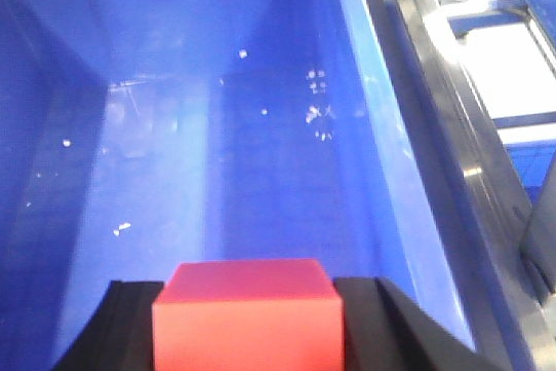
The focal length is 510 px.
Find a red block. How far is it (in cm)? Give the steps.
Location: (248, 332)
Edge pixels: (154, 349), (342, 349)
Span in the image = 342 − 154 = 188 px
Real span ≈ 3.4 cm
Depth = focal length × real span ÷ span in the image = 510 × 3.4 ÷ 188 = 9.2 cm
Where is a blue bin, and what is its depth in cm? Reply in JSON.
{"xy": [141, 110], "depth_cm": 57.0}
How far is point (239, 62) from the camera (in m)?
0.584
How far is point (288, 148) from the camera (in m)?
0.515
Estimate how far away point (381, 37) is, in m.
0.609
